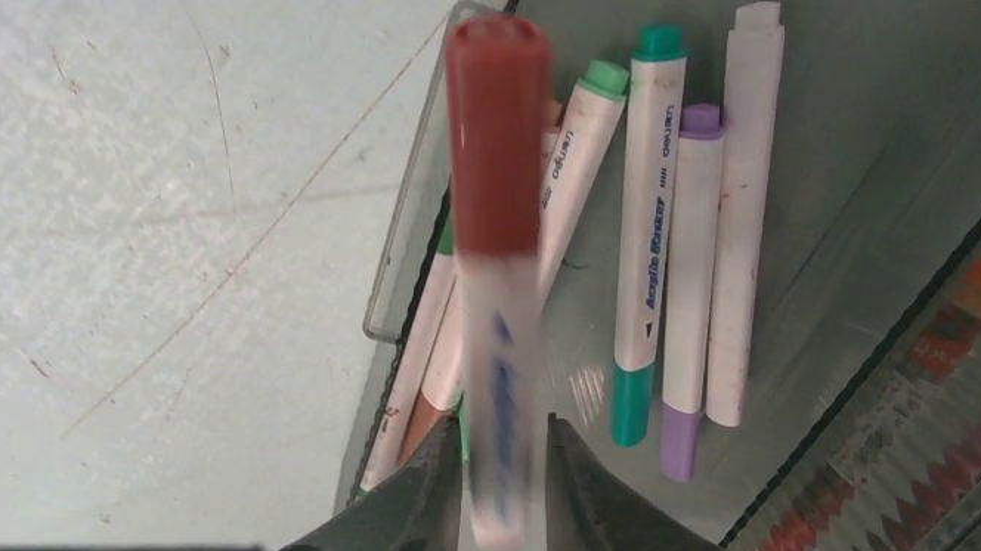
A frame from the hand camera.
Operator: Suppose the white marker at (755, 40) moved straight down the image without any sideways drift. Would it end up in the left half of the frame? Return JSON.
Robot: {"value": "no"}
Operator: Sweeping the gripper from the image's right edge toward its left edge, which object does it meet first, the white marker at (755, 40) or the pen at (498, 45)? Return JSON.
Robot: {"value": "the white marker"}
Operator: Would the white marker at (755, 40) lead if the pen at (498, 45) and the white marker at (755, 40) got reeled in toward the camera together? Return JSON.
Robot: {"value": "no"}
Operator: Judging sizes from this photo as if everything were the same distance away, would you underestimate or overestimate the size of the pen at (498, 45) relative to the white marker at (755, 40)? Return JSON.
Robot: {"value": "overestimate"}
